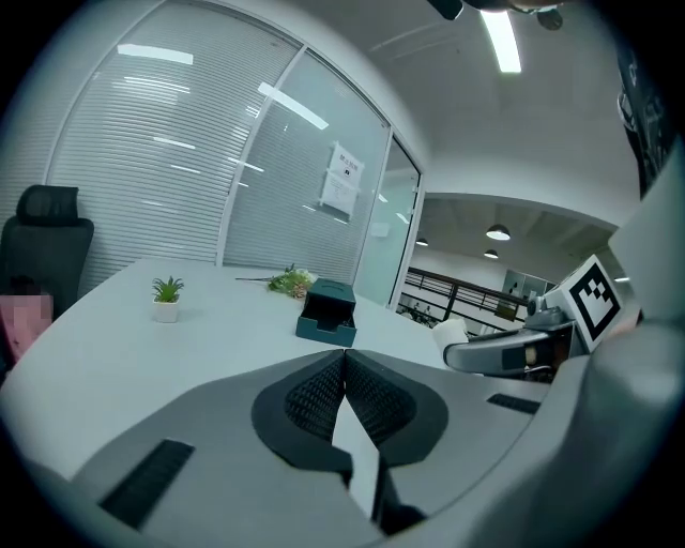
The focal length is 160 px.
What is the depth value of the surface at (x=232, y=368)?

7.9 inches

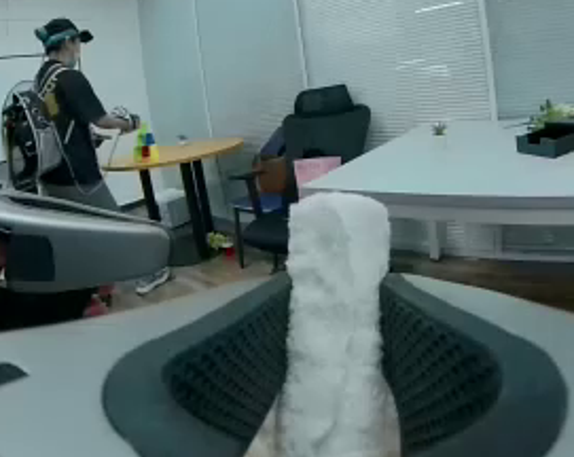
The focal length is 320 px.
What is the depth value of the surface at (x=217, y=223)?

122.4 inches

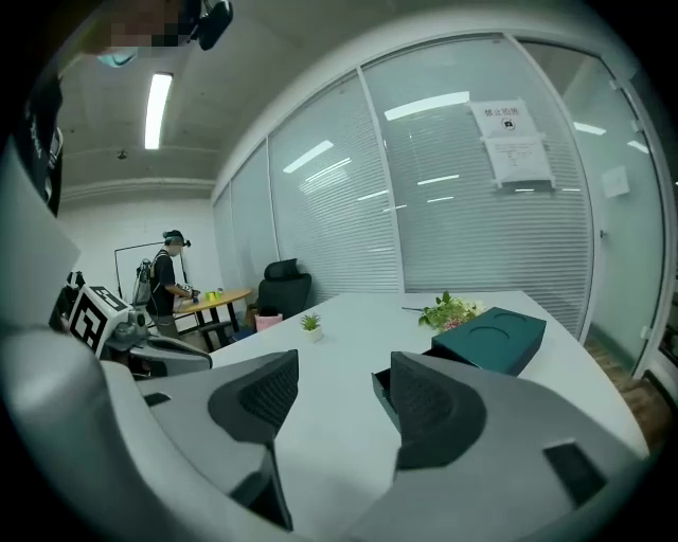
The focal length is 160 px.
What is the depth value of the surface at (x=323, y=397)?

10.4 inches

